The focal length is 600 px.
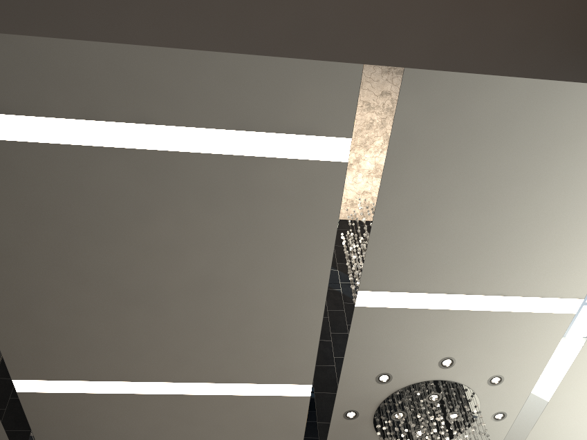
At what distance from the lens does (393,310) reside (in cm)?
592

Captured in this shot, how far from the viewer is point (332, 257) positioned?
553 centimetres

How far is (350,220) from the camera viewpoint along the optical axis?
5.32 meters

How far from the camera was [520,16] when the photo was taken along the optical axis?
132 centimetres

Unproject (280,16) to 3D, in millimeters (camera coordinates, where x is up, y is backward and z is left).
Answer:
(382, -1299, 24)

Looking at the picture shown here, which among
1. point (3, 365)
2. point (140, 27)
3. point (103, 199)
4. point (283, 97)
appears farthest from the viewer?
point (3, 365)

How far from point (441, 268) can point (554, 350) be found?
74.5 inches

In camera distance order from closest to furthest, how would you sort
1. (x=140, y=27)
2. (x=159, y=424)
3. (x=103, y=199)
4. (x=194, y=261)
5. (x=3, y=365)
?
(x=140, y=27), (x=103, y=199), (x=194, y=261), (x=3, y=365), (x=159, y=424)

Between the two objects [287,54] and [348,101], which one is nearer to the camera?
[287,54]

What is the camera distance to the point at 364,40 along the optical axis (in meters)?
1.33

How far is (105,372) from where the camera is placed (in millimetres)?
6196

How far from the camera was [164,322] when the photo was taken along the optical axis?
586 cm

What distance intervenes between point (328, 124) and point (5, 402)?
4.61m

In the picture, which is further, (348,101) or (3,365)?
(3,365)

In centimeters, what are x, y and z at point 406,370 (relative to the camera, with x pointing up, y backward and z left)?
(-163, -642, -125)

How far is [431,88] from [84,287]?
343 centimetres

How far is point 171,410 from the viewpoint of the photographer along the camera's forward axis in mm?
6592

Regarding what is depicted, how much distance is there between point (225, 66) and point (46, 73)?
123cm

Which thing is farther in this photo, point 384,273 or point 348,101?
point 384,273

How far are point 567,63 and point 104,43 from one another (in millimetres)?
3702

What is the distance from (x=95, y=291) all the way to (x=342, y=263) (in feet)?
7.58

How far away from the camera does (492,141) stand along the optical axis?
4992 mm

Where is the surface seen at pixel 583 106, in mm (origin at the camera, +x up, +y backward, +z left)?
(841, -4876, -2226)
